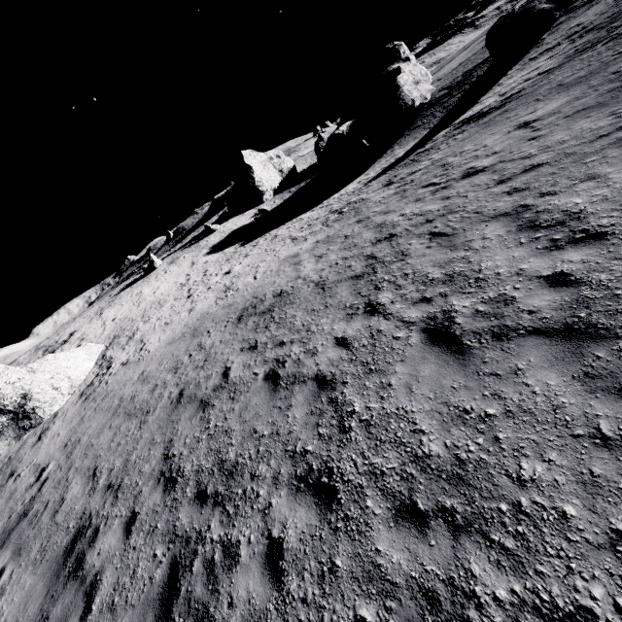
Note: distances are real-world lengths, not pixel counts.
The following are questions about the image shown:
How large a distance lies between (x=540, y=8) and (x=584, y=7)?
4.28m

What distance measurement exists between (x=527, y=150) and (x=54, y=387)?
886 inches

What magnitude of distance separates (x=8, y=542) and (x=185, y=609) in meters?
8.25

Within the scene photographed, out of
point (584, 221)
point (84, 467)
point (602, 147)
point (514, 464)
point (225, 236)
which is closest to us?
point (514, 464)

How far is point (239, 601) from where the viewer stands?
4.01 metres

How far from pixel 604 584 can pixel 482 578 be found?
2.93ft

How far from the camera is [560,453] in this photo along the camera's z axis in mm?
3219

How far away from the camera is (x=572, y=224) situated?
5602mm

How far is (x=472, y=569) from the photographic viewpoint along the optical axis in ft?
9.68

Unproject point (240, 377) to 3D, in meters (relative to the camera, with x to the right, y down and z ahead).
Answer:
(-1.95, 1.85, 8.62)

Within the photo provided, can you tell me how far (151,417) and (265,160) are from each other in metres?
45.9

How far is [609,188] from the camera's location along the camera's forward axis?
5.75 meters

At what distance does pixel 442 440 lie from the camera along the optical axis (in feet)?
13.3

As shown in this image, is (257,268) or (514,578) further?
(257,268)

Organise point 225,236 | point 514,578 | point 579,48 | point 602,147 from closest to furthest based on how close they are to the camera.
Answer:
point 514,578 → point 602,147 → point 579,48 → point 225,236

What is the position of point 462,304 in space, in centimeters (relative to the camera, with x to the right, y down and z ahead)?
(280, -12, 576)

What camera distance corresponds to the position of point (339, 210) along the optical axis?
2095 cm

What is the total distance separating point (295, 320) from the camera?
9594 mm

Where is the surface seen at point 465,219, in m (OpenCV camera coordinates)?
(4.11, -2.45, 8.29)

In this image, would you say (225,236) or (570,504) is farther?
(225,236)

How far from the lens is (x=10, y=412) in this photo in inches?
577

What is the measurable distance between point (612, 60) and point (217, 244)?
3349 centimetres

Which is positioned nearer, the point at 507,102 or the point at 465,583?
the point at 465,583
